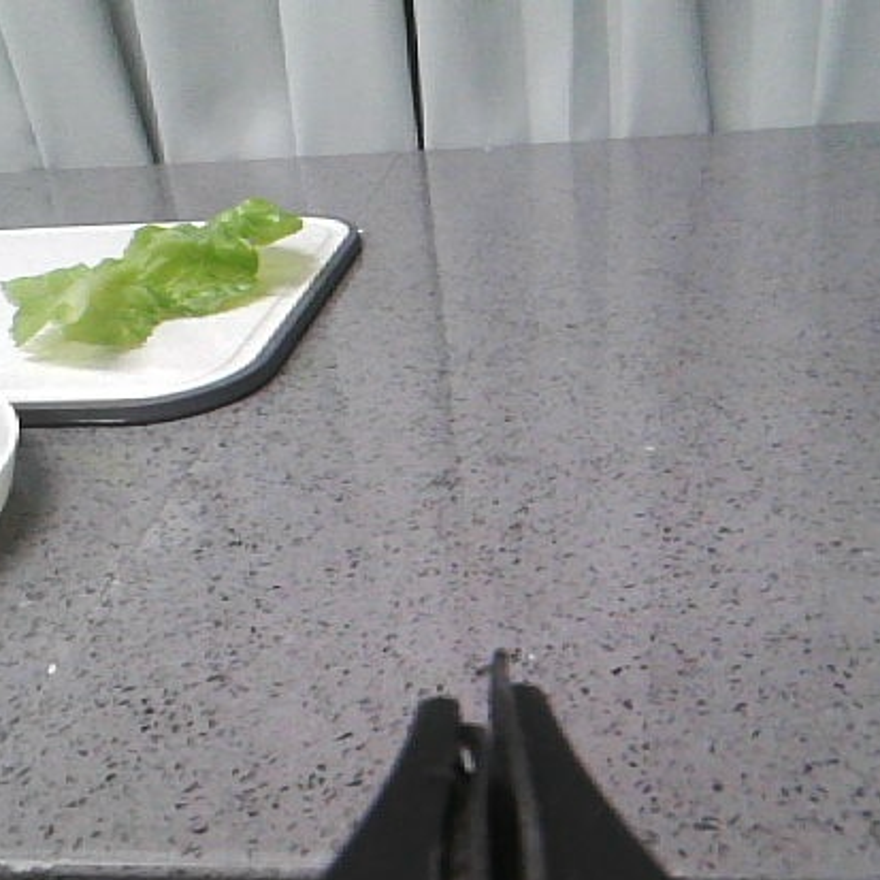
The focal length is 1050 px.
When adding a border on one side to centre the lettuce, which side is left without a border, left or right?
=> right
If x were measured leftward from the right edge, which of the lettuce and the image centre would have the higher x, the centre or the object?
=> the object
